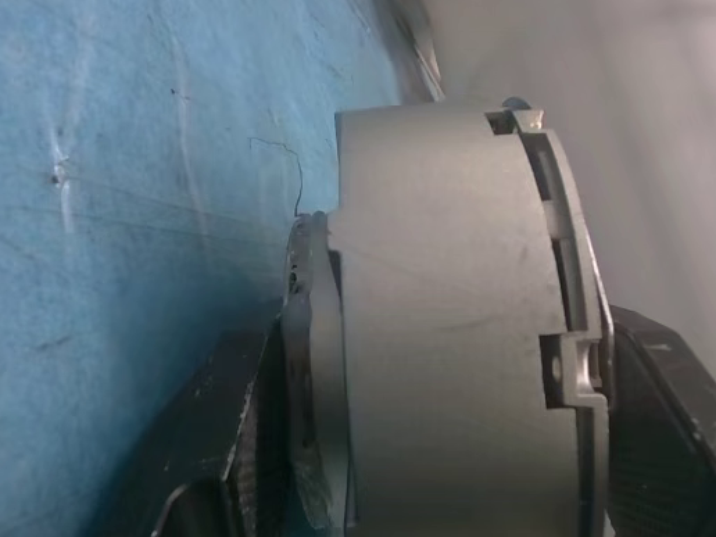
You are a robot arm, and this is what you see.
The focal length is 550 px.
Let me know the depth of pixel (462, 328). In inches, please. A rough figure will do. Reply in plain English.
The depth of pixel (462, 328) is 3 inches.
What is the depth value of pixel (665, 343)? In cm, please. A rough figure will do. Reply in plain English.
In this image, the depth of pixel (665, 343) is roughly 8 centimeters.
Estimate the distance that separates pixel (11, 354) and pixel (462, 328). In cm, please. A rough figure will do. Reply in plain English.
From pixel (11, 354) to pixel (462, 328) it is 5 centimeters.
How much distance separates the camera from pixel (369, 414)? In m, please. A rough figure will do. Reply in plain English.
From the lens, pixel (369, 414) is about 0.07 meters away.
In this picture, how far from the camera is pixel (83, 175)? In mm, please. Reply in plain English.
The distance from the camera to pixel (83, 175) is 81 millimeters.
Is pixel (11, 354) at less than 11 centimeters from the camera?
Yes
